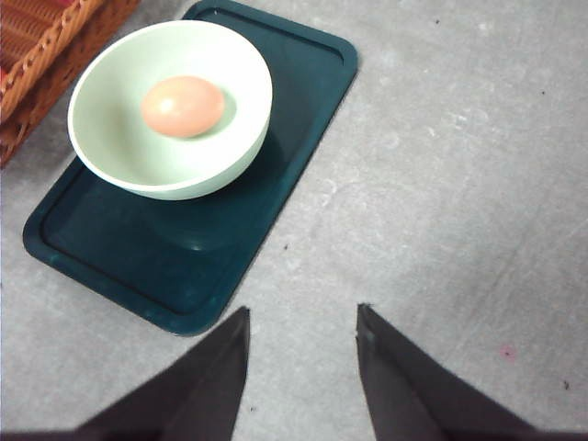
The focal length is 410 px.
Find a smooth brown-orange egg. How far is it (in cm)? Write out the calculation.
Pixel: (182, 106)
Edges: (141, 107), (223, 107)
Size in pixels = 223 - 141 = 82 px
Actual size ≈ 6.0 cm
Depth = focal length * actual size / size in pixels = 410 * 6.0 / 82 = 30.0 cm
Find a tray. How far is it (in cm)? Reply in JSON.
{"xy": [170, 261], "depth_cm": 29.4}
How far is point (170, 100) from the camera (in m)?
0.301
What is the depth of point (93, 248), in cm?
30.0
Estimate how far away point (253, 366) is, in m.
0.269
